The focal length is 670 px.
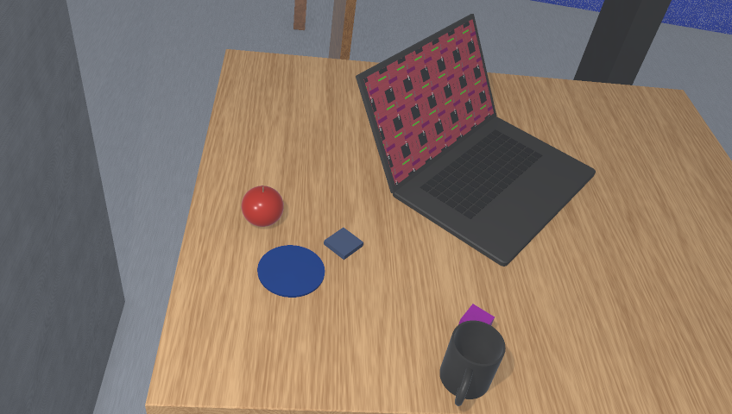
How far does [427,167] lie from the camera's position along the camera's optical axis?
1.245 meters

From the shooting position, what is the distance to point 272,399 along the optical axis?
872 millimetres

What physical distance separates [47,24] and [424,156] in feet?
2.576

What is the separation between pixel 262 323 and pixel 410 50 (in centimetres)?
55.2

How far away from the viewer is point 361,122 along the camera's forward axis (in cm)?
134.5

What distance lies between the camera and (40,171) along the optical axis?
1.322 metres

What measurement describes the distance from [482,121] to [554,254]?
0.353 meters

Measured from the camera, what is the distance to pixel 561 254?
3.735ft

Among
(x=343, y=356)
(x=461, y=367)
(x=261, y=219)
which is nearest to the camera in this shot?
(x=461, y=367)

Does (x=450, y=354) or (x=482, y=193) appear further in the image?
(x=482, y=193)

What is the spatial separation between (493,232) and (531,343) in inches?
8.65

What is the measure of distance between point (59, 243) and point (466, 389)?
1018 millimetres

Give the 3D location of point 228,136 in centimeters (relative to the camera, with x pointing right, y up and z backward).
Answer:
(-26.0, 13.3, -125.8)

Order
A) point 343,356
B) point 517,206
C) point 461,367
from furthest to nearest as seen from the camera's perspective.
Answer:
point 517,206, point 343,356, point 461,367

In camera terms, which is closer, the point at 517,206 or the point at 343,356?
the point at 343,356

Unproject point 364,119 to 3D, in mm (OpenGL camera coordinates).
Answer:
(-3, 178, -1353)

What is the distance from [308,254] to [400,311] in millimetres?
175

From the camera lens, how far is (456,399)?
857 millimetres

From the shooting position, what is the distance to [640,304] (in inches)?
42.38

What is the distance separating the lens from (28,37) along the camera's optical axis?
1.225 meters

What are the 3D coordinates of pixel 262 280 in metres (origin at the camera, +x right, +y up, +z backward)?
(-0.156, -0.112, -1.010)

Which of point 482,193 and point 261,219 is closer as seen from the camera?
point 261,219

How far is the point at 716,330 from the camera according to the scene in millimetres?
1055
